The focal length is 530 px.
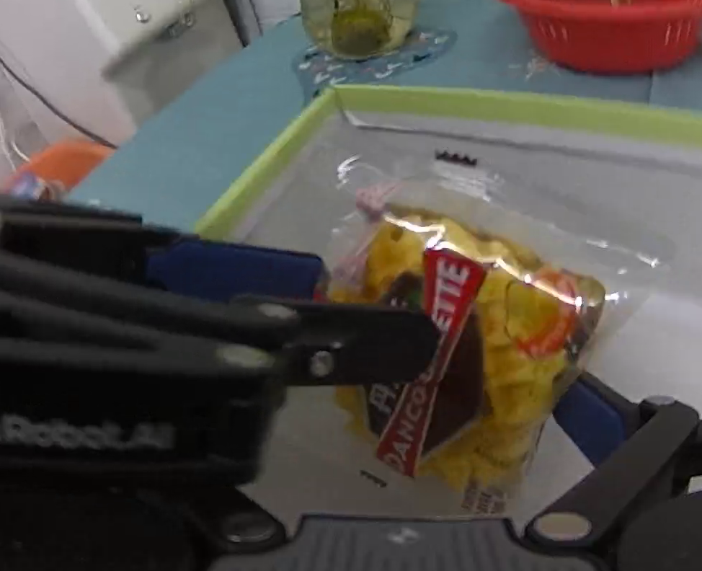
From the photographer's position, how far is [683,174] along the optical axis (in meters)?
0.152

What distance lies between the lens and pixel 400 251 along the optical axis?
13.5 centimetres

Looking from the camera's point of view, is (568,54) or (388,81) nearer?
(568,54)

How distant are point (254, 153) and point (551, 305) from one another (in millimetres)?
318

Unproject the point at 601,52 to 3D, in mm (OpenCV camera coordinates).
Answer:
(165, -154, 307)

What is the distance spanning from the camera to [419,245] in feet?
0.432

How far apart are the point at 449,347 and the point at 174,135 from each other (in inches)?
16.21

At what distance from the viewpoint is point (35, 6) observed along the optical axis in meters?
0.529

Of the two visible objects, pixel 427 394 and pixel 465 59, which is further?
pixel 465 59

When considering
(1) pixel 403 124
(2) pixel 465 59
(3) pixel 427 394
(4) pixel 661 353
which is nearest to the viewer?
(3) pixel 427 394

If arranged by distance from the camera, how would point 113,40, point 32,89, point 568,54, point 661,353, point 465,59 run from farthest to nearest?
1. point 32,89
2. point 113,40
3. point 465,59
4. point 568,54
5. point 661,353

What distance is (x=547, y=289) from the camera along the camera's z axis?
11.4cm

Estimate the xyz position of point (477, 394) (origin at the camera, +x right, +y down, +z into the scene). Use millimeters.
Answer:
(29, 26, 123)

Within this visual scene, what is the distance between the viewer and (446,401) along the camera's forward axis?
0.131 metres

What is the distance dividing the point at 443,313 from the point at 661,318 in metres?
0.117

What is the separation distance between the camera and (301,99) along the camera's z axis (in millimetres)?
431

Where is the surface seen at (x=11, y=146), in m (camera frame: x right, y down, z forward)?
(-0.671, -0.251, 0.876)

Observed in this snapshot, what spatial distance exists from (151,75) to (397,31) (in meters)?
0.351

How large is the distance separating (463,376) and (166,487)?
77 millimetres

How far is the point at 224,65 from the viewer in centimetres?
54.9

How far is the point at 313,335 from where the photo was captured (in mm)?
108

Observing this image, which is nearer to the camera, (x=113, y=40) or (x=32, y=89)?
(x=113, y=40)

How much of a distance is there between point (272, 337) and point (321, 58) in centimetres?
44.5
